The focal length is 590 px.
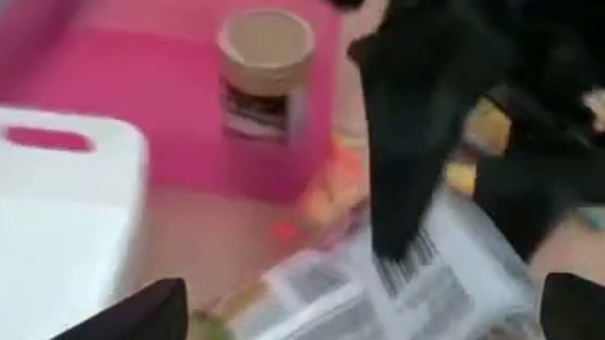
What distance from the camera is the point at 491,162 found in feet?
0.83

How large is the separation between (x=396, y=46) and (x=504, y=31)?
3.7 cm

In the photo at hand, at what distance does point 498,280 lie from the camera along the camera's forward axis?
0.17 m

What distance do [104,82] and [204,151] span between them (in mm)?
141

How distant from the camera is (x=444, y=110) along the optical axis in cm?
19.4

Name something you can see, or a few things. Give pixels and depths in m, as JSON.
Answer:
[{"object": "jar", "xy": [264, 71], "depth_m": 0.352}]

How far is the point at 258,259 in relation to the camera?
388 millimetres

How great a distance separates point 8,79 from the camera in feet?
1.48

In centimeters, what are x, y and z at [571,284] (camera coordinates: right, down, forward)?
(4.5, 1.9, 9.7)

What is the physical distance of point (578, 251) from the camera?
40.7 cm

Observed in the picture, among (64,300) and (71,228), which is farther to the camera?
(71,228)

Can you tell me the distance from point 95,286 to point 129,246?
0.06m

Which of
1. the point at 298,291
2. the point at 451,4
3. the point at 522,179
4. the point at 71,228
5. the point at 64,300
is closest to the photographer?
the point at 451,4

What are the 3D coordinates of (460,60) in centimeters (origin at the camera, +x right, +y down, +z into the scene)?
(5.1, -3.5, 19.0)

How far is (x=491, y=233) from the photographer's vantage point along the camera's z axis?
19.9cm

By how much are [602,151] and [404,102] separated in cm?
8.6

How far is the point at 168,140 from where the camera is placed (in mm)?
391
